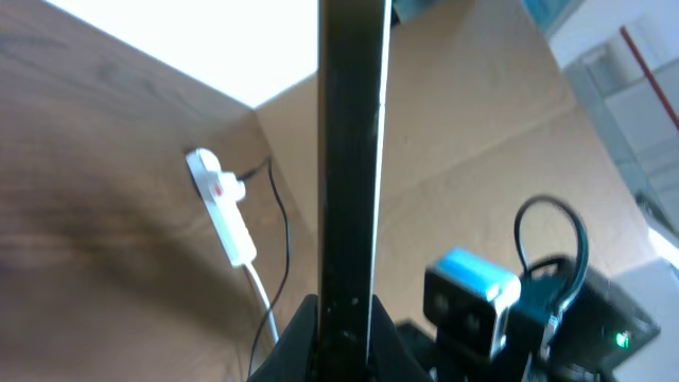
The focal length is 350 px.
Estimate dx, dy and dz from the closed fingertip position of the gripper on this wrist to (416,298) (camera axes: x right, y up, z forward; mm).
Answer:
(205, -261, 854)

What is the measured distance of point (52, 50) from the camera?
0.42 metres

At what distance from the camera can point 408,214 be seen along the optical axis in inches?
37.63

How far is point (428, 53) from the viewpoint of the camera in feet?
3.08

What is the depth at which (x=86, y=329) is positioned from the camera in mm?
312

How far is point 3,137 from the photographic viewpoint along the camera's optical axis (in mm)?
322

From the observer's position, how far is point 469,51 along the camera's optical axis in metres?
0.91

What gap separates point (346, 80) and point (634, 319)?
0.26 m

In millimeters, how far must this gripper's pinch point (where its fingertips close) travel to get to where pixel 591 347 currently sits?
208

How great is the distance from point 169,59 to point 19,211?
1.523 feet

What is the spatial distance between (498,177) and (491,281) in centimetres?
80.7

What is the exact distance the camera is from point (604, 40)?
9.053ft

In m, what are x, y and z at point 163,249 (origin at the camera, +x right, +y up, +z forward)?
(-0.233, -0.076, 0.449)

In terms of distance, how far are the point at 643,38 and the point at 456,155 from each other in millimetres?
2855

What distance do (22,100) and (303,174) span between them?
710 mm

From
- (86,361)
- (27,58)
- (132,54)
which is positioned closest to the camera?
(86,361)

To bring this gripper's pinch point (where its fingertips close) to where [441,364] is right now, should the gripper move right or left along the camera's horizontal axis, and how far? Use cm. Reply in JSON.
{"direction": "right", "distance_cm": 5.8}

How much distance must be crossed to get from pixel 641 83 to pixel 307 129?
10.135 ft

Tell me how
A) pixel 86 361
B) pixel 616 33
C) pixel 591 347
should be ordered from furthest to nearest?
pixel 616 33 > pixel 86 361 > pixel 591 347

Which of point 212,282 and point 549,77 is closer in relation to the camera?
point 212,282

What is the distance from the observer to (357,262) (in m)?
0.07

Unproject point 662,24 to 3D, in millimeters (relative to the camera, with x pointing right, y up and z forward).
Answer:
(2344, 1221, 2506)

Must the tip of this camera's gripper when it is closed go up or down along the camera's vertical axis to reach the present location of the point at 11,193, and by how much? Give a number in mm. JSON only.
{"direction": "up", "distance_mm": 32}

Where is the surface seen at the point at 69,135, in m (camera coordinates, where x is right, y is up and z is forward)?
(-0.312, 0.065, 0.390)

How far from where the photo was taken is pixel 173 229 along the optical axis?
48.3cm

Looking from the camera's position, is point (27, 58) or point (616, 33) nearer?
point (27, 58)

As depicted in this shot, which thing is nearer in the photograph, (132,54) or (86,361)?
(86,361)
